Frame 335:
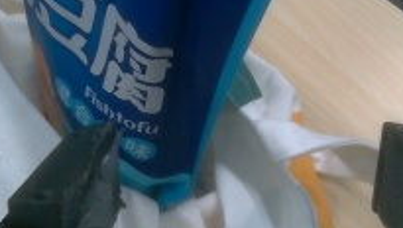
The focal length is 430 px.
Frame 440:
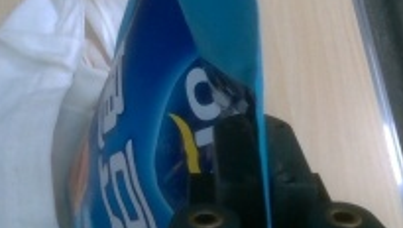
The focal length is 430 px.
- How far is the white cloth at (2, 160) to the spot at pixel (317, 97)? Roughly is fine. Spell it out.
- Three hundred eighteen millimetres
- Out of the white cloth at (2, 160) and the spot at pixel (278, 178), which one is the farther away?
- The white cloth at (2, 160)
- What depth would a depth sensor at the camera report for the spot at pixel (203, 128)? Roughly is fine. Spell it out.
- One hundred twenty-five millimetres
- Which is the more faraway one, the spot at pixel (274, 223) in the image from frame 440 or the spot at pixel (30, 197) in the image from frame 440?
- The spot at pixel (30, 197) in the image from frame 440
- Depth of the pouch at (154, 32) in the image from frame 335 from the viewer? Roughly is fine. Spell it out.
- One hundred thirty-six millimetres
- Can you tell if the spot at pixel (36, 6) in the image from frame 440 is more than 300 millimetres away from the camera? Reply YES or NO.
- YES
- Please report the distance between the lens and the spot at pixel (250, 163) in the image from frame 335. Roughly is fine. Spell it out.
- Two hundred twenty-two millimetres
